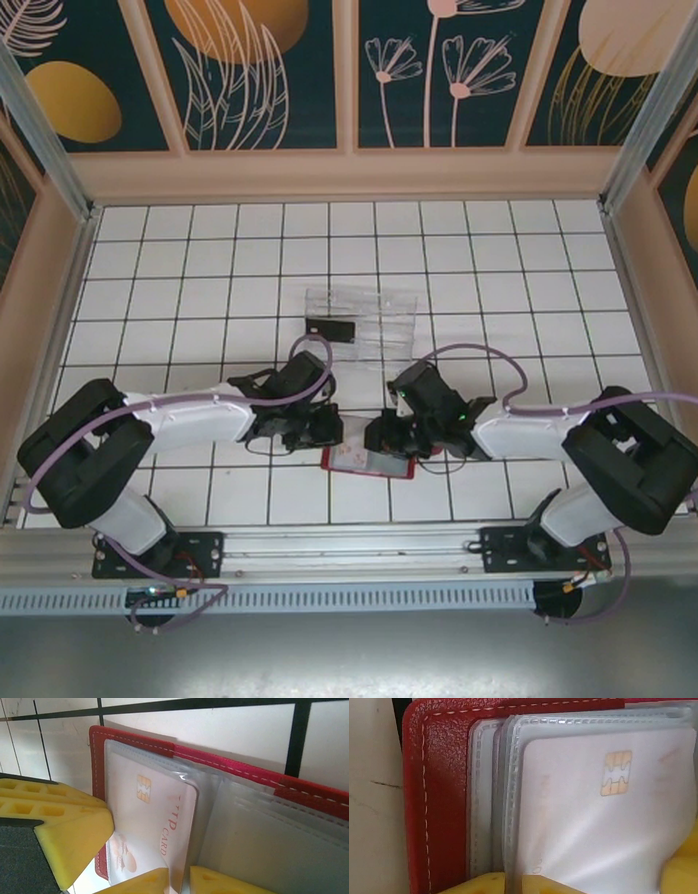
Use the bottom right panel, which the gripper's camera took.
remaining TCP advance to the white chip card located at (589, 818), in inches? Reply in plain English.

The along-axis distance from the fingertips to the white chip card located at (589, 818) works out to 0.5 inches.

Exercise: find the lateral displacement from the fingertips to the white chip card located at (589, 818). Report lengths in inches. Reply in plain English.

Taken left-right from the claw, the white chip card located at (589, 818) is located 0.7 inches to the right.

